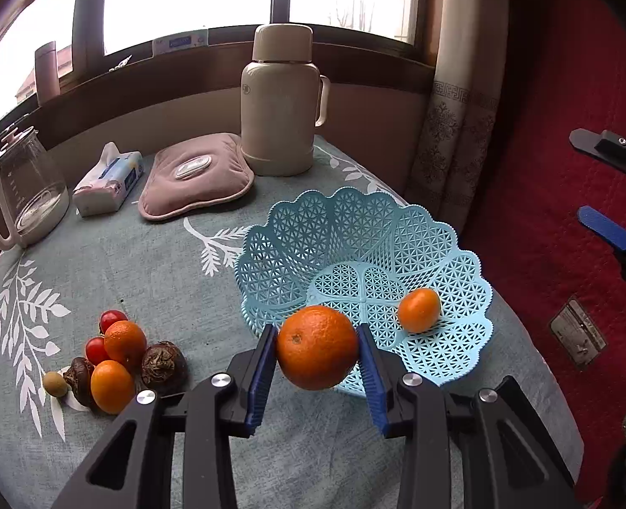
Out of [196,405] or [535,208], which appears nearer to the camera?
[196,405]

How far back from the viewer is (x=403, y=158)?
2.897 ft

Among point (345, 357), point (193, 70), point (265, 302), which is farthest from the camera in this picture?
point (193, 70)

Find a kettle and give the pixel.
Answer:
[25, 189]

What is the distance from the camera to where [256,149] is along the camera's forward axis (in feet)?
1.234

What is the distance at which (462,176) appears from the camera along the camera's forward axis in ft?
2.621

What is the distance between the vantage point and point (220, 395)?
0.218 feet

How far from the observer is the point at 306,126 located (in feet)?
1.210

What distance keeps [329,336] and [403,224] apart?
20.6 centimetres

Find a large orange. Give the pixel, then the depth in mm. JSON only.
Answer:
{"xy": [317, 347], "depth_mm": 97}

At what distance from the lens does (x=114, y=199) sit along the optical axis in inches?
11.96

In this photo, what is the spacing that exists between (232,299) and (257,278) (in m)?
0.046

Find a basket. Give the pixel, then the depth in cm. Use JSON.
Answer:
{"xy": [340, 240], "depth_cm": 27.7}

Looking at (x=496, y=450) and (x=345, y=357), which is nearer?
(x=496, y=450)

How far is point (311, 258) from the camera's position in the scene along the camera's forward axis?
26.1 cm

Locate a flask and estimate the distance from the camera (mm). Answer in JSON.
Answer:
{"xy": [279, 101], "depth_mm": 322}

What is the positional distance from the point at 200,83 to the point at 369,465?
26.72 inches

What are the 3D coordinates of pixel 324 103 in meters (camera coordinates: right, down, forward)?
(0.019, -0.273, 0.411)

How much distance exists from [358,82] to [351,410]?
0.760 m

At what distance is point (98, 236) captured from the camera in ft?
0.880

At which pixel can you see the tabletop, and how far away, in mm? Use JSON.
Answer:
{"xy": [160, 273], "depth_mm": 242}

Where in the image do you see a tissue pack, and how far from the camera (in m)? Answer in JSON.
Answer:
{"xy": [109, 183], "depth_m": 0.296}

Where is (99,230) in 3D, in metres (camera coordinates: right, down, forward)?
(-0.308, -0.038, 0.278)
